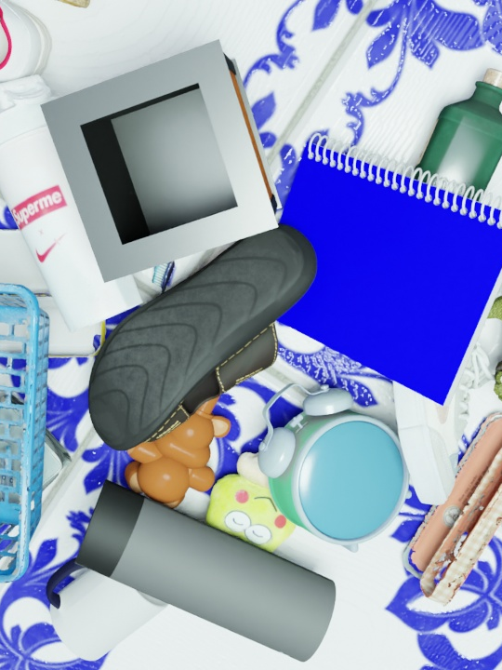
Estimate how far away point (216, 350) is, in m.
0.756
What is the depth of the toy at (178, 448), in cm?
84.0
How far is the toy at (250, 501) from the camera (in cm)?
84.4
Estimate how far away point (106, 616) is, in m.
0.822
